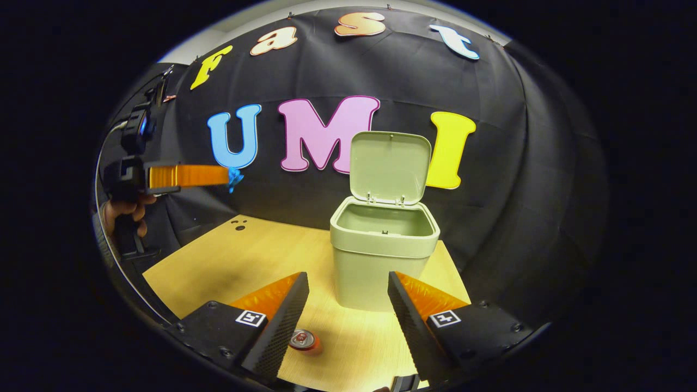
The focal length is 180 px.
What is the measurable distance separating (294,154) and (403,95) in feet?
1.44

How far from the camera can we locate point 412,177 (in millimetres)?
400

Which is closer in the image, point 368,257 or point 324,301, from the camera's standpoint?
point 368,257

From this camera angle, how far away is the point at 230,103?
1.575ft

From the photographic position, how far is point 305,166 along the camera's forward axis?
61.2 centimetres

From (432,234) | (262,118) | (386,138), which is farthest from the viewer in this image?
(262,118)

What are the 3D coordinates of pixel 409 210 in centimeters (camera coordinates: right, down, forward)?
(15.8, 2.5, 43.5)

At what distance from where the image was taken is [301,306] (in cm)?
11.1

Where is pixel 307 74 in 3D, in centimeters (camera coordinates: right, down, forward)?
(-13.8, -49.4, 43.8)

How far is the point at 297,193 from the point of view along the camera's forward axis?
0.68 meters

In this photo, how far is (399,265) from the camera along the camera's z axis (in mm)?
269

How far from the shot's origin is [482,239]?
0.61 meters

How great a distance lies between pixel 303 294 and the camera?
12.1cm

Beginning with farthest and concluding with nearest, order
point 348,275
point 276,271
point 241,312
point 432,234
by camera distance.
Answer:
point 276,271 → point 348,275 → point 432,234 → point 241,312

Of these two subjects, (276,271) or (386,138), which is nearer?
(386,138)

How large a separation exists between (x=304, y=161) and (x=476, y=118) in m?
0.64

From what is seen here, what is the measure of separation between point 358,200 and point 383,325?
0.36 metres

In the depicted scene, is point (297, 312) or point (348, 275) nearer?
point (297, 312)

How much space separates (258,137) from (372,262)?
2.078ft

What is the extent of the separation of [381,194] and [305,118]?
38.2 centimetres

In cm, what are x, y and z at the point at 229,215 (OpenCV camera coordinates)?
(-70.0, 8.7, 86.7)

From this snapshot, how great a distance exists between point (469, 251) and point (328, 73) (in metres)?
1.00

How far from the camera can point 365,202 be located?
454 mm
